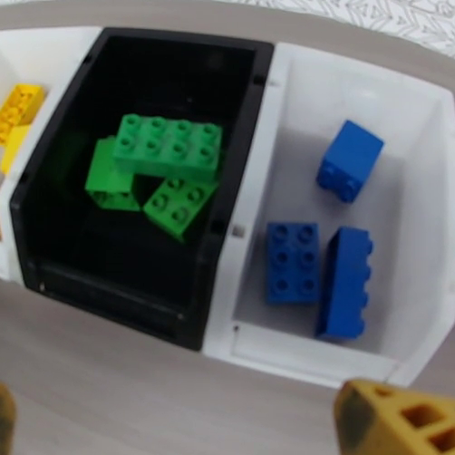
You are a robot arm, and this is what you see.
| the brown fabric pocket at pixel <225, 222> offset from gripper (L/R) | Not in this picture. |
